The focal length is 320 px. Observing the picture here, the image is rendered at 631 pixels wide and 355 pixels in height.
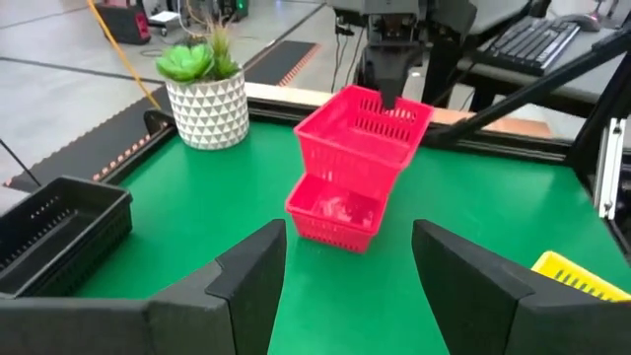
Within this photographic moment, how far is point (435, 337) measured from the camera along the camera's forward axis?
12.65 inches

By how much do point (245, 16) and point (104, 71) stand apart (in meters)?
2.398

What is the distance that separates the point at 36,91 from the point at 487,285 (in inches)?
150.68

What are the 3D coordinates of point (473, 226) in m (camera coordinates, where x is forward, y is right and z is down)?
(0.439, 0.215, 0.063)

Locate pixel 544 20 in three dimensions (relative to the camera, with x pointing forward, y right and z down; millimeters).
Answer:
(959, 690, -488)

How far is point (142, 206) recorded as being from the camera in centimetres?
46.6

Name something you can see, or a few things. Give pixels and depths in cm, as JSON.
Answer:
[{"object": "red basket", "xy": [367, 133], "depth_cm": 42.0}]

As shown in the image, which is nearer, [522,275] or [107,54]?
[522,275]

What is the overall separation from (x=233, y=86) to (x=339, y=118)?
225 mm

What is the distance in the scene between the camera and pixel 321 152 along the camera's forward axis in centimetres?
32.3

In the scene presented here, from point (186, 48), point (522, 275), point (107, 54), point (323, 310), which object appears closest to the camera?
point (522, 275)

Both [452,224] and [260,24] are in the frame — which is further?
[260,24]

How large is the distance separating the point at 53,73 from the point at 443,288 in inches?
163.25

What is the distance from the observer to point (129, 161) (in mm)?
525

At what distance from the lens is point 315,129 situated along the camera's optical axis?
0.357 m

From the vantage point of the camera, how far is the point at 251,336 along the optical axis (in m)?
0.073

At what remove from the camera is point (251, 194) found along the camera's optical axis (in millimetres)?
487

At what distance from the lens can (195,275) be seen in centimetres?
6.8
